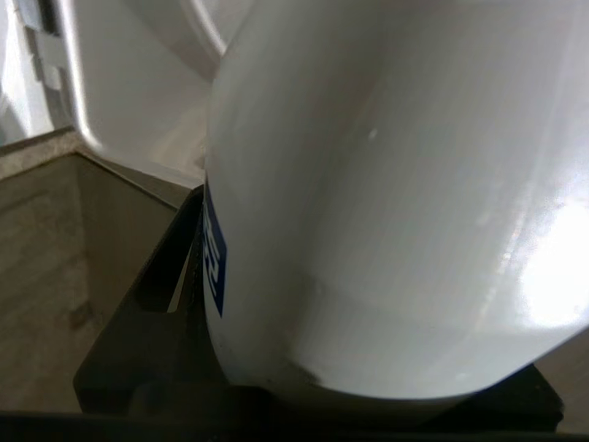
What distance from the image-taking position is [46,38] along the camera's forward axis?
0.245m

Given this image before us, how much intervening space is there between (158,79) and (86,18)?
0.056m

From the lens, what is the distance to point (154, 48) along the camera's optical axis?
228 mm

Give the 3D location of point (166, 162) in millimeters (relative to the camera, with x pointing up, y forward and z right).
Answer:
(43, 281, -93)

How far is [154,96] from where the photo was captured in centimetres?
24.9

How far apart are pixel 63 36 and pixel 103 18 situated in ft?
0.120

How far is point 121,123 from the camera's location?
270mm

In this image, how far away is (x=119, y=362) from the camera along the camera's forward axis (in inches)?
2.64

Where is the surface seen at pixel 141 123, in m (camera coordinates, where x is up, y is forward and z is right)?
(0.068, 0.265, -0.106)

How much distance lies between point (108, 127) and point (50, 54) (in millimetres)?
59

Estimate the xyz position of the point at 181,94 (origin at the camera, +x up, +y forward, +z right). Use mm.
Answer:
(80, 242, -70)

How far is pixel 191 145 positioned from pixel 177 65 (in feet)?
0.176

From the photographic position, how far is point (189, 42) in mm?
219

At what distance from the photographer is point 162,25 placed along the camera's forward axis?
0.713 feet

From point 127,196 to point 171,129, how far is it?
56.4cm

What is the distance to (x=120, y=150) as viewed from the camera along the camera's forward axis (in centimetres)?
28.7

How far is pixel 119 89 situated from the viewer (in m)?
0.253
